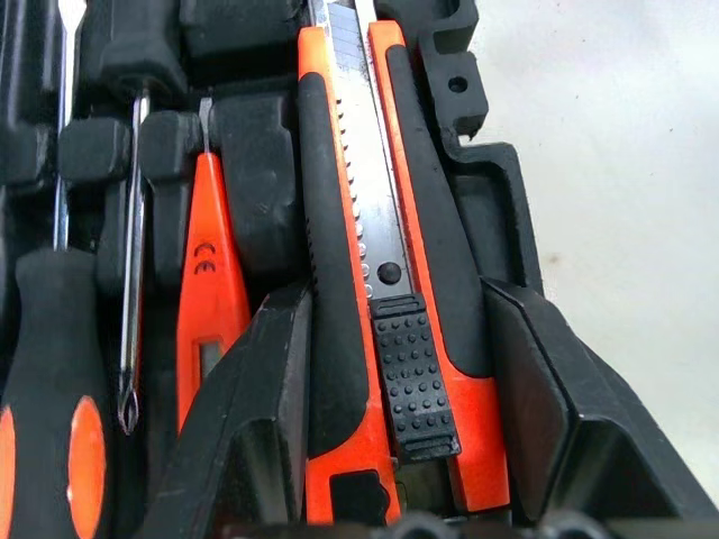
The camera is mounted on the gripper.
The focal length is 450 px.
Q: Please report the distance between the lens and the surface at x=302, y=224. I need it in millimetres. Leave out the unit.
A: 100
Q: The surface at x=513, y=483 or the surface at x=155, y=121, farther from camera?
A: surface at x=155, y=121
Q: Range to the surface at x=163, y=211 (millimetres)? Leave out the unit.
A: 108
